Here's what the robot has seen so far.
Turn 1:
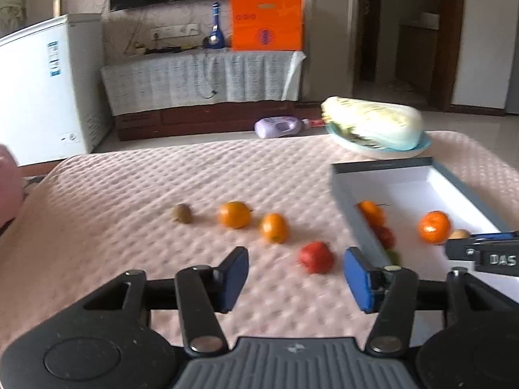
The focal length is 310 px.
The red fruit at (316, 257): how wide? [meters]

roughly 0.032 m

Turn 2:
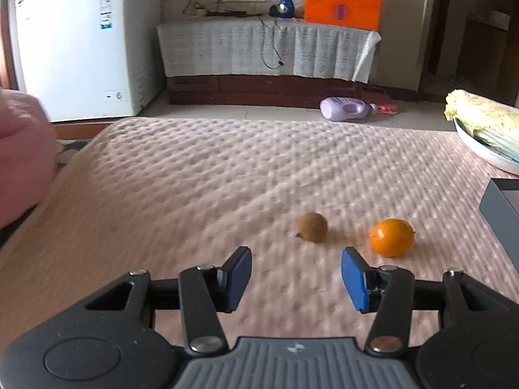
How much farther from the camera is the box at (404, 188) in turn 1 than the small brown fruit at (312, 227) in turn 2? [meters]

0.187 m

